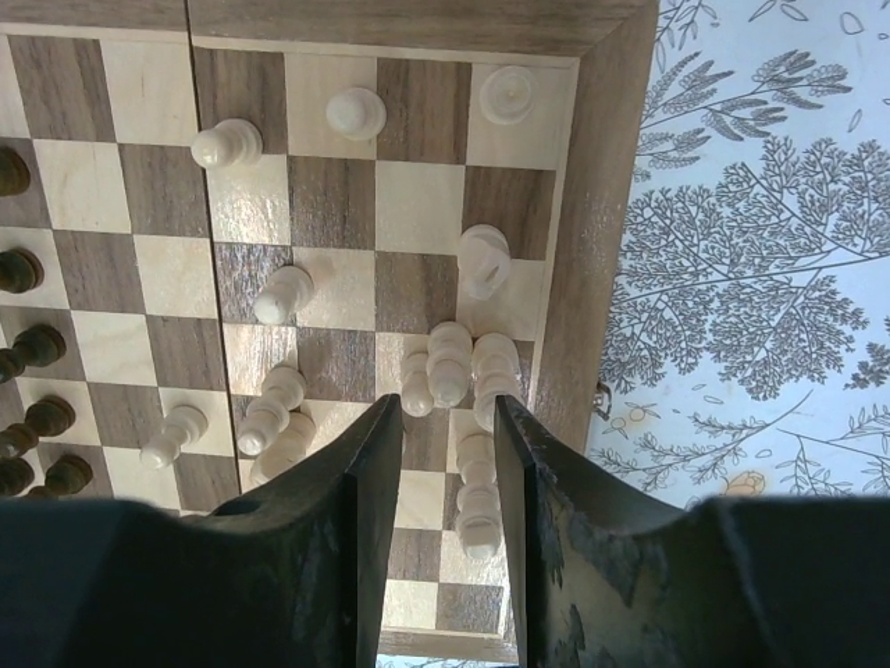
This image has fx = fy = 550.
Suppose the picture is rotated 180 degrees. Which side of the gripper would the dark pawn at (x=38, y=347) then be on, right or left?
right
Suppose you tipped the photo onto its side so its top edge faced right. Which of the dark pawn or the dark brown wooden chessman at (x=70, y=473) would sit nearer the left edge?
the dark brown wooden chessman
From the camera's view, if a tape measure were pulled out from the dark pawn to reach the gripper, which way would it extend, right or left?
right
